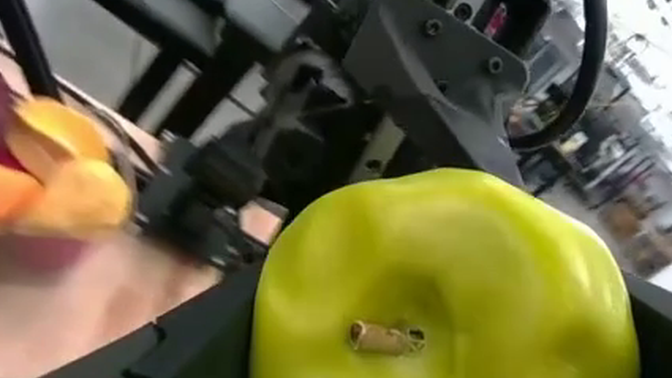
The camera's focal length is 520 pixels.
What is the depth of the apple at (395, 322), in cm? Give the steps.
Actual size ≈ 6.0 cm
Opposite edges: (255, 322), (631, 322)
Size in the image = 631 − 255 = 376 px
Depth = focal length × actual size / size in the image = 520 × 6.0 / 376 = 8.3 cm
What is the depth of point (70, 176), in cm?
44.6
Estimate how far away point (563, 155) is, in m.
4.99
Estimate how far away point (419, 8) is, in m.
0.16
